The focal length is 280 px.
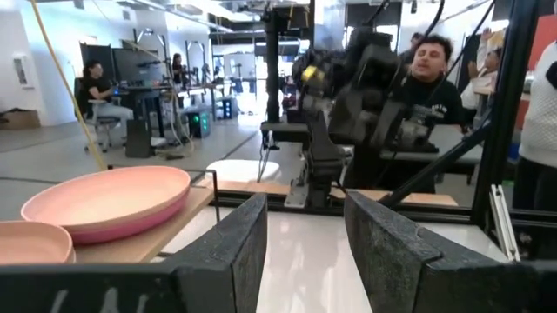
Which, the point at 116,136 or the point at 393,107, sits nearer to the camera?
the point at 393,107

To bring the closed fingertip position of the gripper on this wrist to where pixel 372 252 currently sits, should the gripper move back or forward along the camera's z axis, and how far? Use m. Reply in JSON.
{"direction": "back", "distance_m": 0.030}

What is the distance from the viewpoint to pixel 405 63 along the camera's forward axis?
0.377 m

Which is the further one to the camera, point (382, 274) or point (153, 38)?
point (153, 38)

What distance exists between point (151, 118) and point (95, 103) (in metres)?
0.688

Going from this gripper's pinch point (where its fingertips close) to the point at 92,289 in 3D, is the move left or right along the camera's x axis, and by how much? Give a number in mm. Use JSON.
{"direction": "left", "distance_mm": 34}

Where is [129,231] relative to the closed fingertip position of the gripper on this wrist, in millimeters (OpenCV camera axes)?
(-182, 63, 209)

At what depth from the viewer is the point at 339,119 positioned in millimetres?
379

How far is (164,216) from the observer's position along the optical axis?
13.71 inches

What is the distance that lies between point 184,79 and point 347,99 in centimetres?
455.9

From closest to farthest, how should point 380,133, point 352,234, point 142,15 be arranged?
point 352,234 → point 380,133 → point 142,15

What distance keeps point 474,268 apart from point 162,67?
14.221 ft

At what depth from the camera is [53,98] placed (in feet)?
15.119

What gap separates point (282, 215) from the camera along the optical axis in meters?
0.689

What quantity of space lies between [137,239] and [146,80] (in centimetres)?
399.8

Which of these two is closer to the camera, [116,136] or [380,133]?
[380,133]

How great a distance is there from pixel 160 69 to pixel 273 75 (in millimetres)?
3371

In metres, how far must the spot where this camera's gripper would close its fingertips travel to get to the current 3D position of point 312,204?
0.593

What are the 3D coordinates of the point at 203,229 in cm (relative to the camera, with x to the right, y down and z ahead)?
(-17.2, 15.7, 62.4)

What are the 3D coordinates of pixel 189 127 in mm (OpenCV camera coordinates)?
(-1352, -473, 4163)

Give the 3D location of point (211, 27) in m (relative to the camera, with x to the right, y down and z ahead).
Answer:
(-1.146, -2.172, 4.609)

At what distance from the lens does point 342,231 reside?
0.620 metres

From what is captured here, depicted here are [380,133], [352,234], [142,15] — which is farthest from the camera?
[142,15]

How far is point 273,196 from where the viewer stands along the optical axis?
751 millimetres

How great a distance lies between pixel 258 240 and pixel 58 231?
0.285 metres

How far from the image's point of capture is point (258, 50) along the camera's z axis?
14.458 ft

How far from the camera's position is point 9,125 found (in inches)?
175.11
